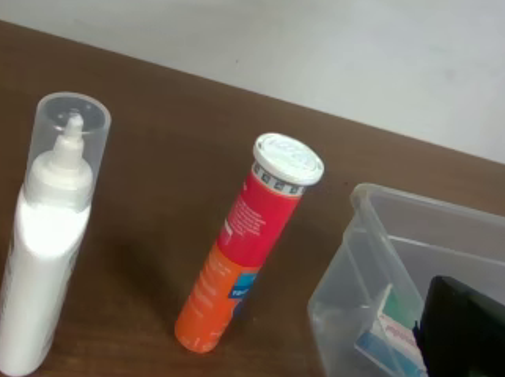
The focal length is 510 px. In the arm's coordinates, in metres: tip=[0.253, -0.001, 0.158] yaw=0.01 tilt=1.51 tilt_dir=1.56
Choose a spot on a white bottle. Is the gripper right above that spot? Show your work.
White bottle: at (74, 118)
Going straight down, the gripper lands: below the image
Offset right in the image ≈ -0.031 m
Offset up in the image ≈ 0.109 m
Image right, in the arm's axes = (cos(yaw), sin(yaw)) = (cos(0.01), sin(0.01)) = (1.000, 0.010)
Image up, in the arm's axes = (-sin(yaw), cos(yaw)) = (-0.010, 1.000)
Move = offset right * image right + offset up * image up = -0.031 * (1.000, 0.010) + 0.109 * (-0.010, 1.000) = (-0.032, 0.109) m
Target = tip + move = (0.253, -0.001) + (-0.032, 0.109) = (0.221, 0.108) m
Length of the move = sqrt((-0.032)^2 + 0.109^2) = 0.114 m
Lined up (within 0.02 m)? 0.114 >= 0.02, so no
